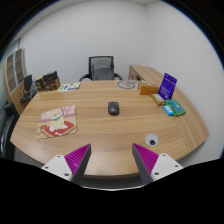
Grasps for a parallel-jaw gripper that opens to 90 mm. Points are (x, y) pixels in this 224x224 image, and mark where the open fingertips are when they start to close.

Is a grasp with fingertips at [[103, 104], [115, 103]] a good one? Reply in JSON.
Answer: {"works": false, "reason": "finger_hits_object"}

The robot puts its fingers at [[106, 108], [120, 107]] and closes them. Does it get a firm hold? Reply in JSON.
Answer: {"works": true}

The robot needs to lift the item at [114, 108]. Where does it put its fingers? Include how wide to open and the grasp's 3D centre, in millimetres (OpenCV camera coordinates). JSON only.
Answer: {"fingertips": [[106, 108], [120, 108]], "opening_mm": 79, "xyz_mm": [8, -18, 486]}

